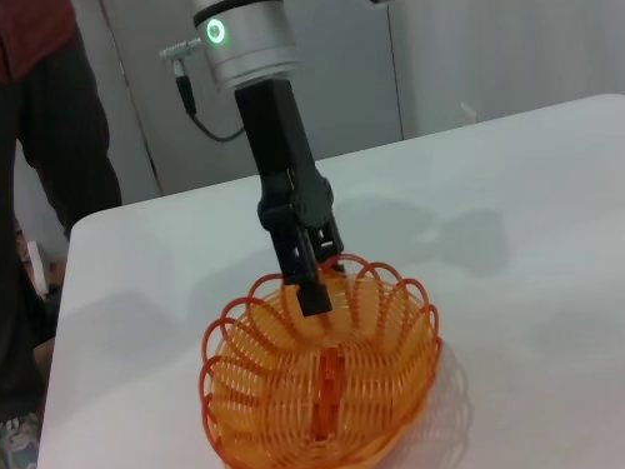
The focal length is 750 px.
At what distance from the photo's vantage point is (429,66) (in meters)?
1.683

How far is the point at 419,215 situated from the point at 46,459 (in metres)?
0.362

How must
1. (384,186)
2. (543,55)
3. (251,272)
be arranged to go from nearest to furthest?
(251,272) → (384,186) → (543,55)

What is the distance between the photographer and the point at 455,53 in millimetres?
1480

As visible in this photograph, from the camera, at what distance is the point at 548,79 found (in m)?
1.099

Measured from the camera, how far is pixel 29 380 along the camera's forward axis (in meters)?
1.503

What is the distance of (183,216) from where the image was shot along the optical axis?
741 millimetres

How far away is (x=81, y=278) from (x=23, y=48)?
0.744 meters

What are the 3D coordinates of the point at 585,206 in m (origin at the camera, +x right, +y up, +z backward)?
(0.236, 0.024, -0.648)

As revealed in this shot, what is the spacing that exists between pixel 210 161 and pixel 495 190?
1501 mm

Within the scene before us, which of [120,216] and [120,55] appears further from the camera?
[120,55]

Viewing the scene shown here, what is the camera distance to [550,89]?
110.2 cm

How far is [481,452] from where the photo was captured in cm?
42.5

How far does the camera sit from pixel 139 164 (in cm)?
211.0

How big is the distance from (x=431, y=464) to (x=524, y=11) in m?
0.873

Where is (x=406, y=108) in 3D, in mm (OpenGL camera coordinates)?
(250, 336, -2000)

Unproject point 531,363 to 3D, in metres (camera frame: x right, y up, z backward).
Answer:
(0.141, -0.083, -0.483)

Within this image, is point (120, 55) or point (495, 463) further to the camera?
point (120, 55)

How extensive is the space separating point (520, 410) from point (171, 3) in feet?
5.406

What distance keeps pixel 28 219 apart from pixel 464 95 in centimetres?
130.6

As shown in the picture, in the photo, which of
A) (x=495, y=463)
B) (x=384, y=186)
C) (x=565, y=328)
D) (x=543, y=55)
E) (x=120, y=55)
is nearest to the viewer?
(x=495, y=463)

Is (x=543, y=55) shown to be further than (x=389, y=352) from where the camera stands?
Yes

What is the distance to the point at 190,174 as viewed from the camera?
2141mm
